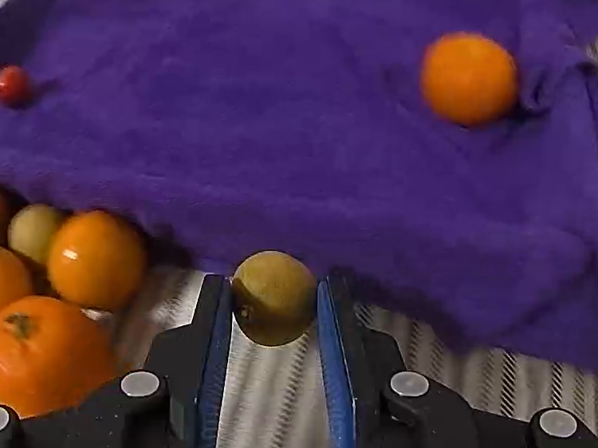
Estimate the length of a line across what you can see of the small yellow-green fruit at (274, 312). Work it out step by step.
Physical span ≈ 2.3 cm
Edges: (274, 251), (274, 346)
Apparent span = 346 - 251 = 95 px
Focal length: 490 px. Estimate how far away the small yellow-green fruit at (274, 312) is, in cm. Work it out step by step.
Depth = focal length · physical span / apparent span = 490 · 2.3 / 95 = 11.9 cm
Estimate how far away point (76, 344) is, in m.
0.125
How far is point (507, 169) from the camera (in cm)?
16.8
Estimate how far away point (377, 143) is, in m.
0.190
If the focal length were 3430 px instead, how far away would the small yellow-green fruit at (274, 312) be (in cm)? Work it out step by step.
Depth = focal length · physical span / apparent span = 3430 · 2.3 / 95 = 83.0 cm
